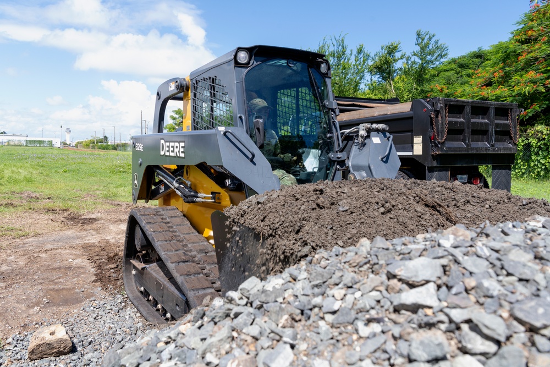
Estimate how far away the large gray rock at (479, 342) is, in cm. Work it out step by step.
Edge pixels: (460, 324), (497, 350)
Physical size ≈ 18.1 cm
Size in the image = sqrt((497 - 460)^2 + (350 - 324)^2) = 45 px
Focal length ≈ 440 px
Distance from the camera = focal length * physical size / size in the image = 440 * 18.1 / 45 = 177.0 cm
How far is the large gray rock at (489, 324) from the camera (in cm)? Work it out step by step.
Edge pixels: (470, 316), (507, 332)
Physical size ≈ 16.4 cm
Size in the image = sqrt((507 - 470)^2 + (332 - 316)^2) = 40 px
Distance from the camera = focal length * physical size / size in the image = 440 * 16.4 / 40 = 180.4 cm
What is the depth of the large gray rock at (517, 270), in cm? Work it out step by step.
Edge pixels: (502, 261), (534, 276)
Physical size ≈ 16.4 cm
Size in the image = sqrt((534 - 502)^2 + (276 - 261)^2) = 35 px
Distance from the camera = focal length * physical size / size in the image = 440 * 16.4 / 35 = 206.2 cm
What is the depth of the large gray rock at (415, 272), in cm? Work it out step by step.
Edge pixels: (388, 275), (442, 267)
Physical size ≈ 26.3 cm
Size in the image = sqrt((442 - 388)^2 + (275 - 267)^2) = 55 px
Distance from the camera = focal length * physical size / size in the image = 440 * 26.3 / 55 = 210.4 cm
